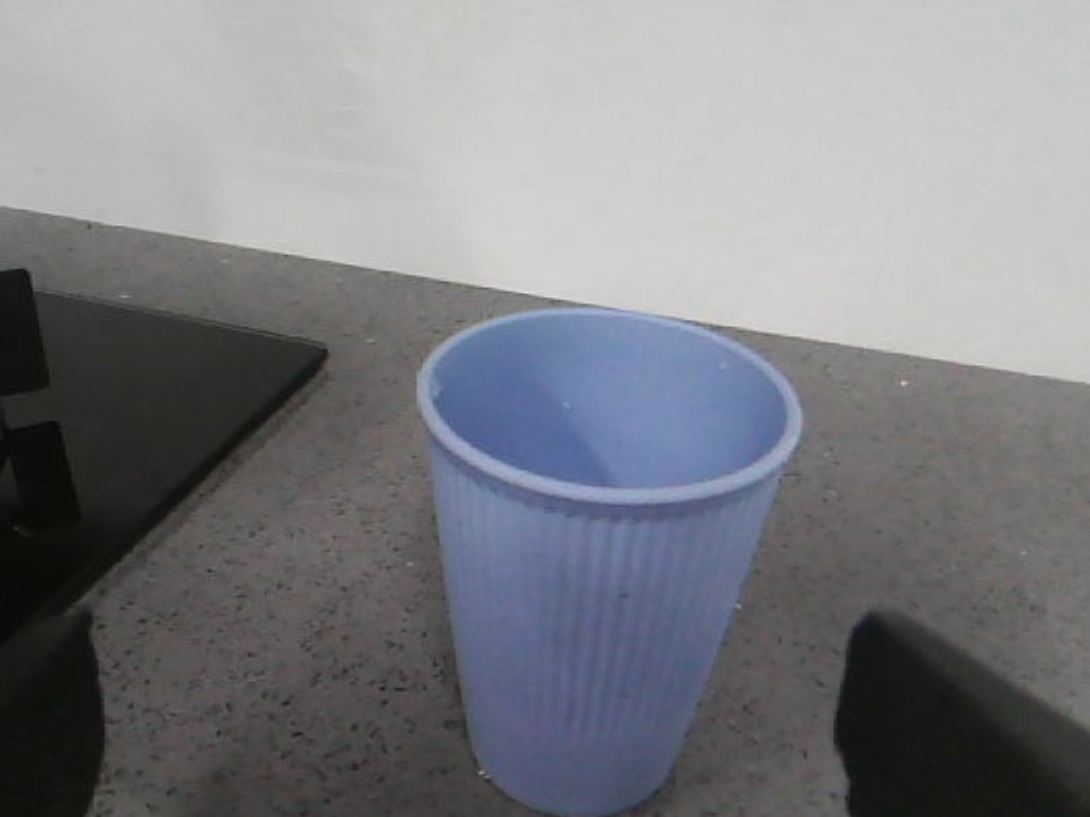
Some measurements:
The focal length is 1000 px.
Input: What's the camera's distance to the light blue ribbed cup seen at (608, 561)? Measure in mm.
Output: The depth is 192 mm.
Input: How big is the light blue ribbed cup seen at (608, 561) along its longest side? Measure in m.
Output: 0.117 m, roughly.
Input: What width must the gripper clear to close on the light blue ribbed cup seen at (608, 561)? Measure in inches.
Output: 2.7 in or so.
